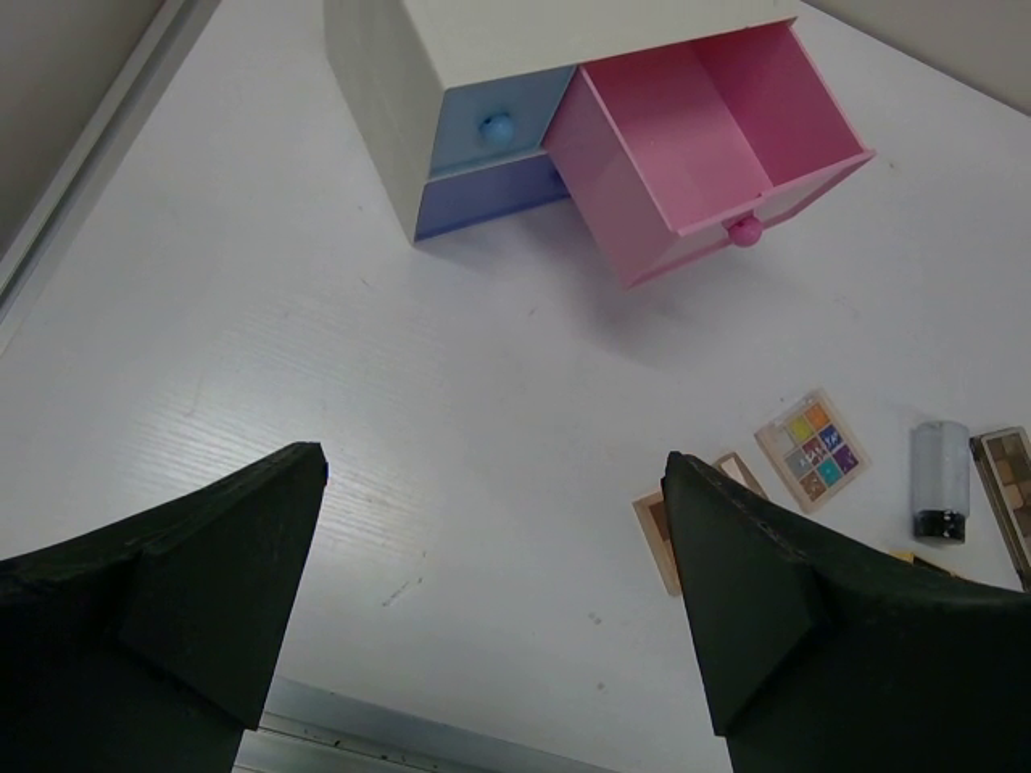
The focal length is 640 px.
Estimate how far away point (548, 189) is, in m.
0.45
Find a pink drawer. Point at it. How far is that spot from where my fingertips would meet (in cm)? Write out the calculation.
Where the fingertips would meet: pixel (489, 463), depth ≈ 14.9 cm
Pink drawer: pixel (685, 145), depth ≈ 41.0 cm
Forward = object depth − fingertip depth = 41.0 − 14.9 = 26.1 cm
Right of the fingertips ≈ 11.7 cm
Down from the fingertips ≈ -17.7 cm
Distance = √(forward² + right² + down²) = √(26.1² + 11.7² + (-17.7)²) = 33.6 cm
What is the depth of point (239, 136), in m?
0.43
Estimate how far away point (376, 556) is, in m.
0.38
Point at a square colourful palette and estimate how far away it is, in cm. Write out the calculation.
Location: (811, 446)
Edge pixels: (787, 412), (839, 490)
Apparent size = √((839 − 787)² + (490 − 412)²) = 94 px
Actual size ≈ 7.0 cm
Depth = focal length × actual size ÷ apparent size = 640 × 7.0 ÷ 94 = 47.7 cm
